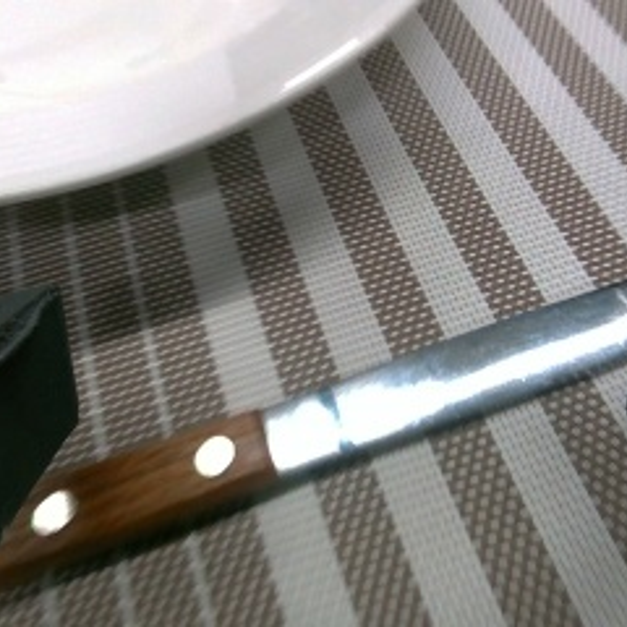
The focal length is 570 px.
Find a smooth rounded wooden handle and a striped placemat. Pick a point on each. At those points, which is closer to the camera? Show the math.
Smooth rounded wooden handle: pixel (134, 495), depth: about 9.7 cm
Striped placemat: pixel (557, 144), depth: about 13.5 cm
Depths: 9.7 < 13.5
Closer: smooth rounded wooden handle
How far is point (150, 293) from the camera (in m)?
0.12
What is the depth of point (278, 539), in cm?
9.9
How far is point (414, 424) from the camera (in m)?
0.10
